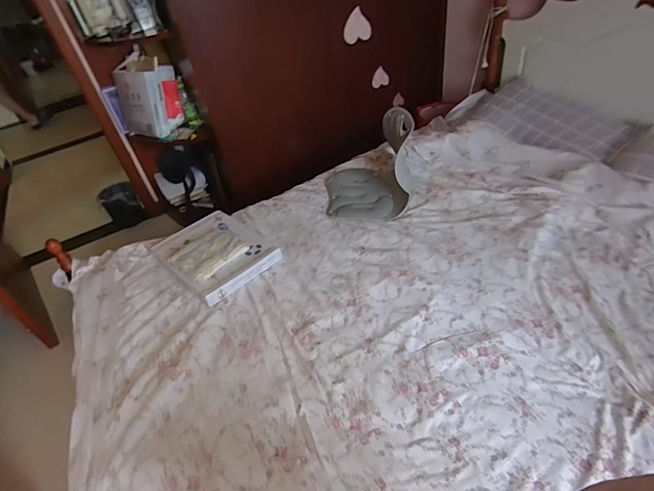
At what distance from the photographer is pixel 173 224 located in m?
2.494

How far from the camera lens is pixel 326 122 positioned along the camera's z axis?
2.195 metres

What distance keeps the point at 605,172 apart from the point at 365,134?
4.114 ft

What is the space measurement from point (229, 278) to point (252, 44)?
1.152 meters

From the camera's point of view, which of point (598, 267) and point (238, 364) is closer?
point (238, 364)

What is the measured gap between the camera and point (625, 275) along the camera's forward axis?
117.5 cm

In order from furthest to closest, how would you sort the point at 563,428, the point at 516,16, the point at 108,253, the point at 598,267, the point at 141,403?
the point at 516,16 → the point at 108,253 → the point at 598,267 → the point at 141,403 → the point at 563,428

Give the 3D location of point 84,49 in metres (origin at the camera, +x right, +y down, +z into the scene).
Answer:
(-1.186, -0.959, 1.964)

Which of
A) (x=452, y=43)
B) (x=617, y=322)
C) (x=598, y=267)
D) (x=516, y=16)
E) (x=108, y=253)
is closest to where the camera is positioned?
(x=617, y=322)

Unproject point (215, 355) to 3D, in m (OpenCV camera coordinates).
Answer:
(-0.302, 0.299, 1.091)

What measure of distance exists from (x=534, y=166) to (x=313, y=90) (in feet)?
3.752

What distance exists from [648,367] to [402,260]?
25.96 inches

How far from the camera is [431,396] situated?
0.967 meters

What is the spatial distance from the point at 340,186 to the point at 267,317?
0.696 metres

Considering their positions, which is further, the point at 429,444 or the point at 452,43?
the point at 452,43

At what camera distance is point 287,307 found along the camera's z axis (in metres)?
1.216

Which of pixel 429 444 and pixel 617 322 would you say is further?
pixel 617 322

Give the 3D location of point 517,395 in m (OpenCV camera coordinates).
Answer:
(0.452, 0.354, 0.951)

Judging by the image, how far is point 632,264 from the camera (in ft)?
3.943

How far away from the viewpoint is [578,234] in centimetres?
128.9

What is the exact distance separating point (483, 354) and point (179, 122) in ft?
5.976

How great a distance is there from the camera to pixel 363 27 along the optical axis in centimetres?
201.6

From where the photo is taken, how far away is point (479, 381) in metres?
0.981
